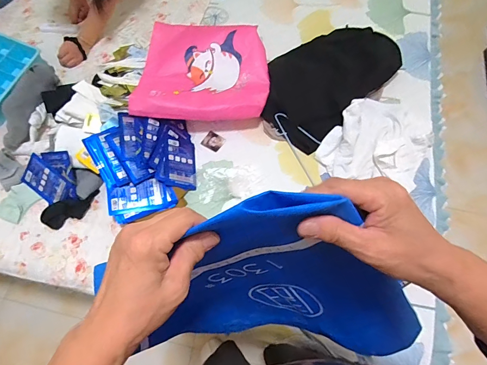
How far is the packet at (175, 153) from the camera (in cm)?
101.1
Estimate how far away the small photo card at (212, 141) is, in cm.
106.5
